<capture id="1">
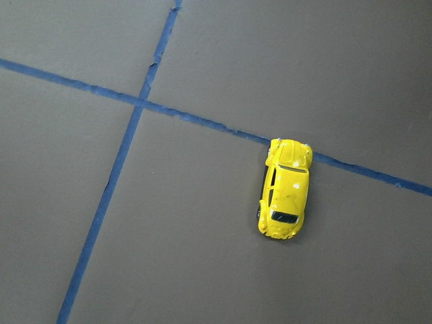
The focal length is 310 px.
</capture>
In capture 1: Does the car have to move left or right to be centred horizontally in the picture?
left
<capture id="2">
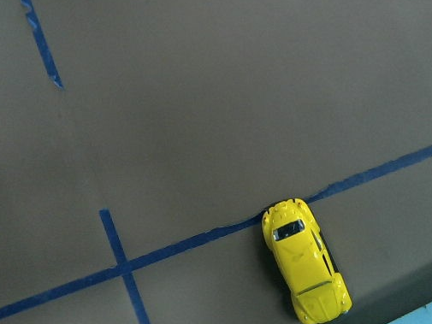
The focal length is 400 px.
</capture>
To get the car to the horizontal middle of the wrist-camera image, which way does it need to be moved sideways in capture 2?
left
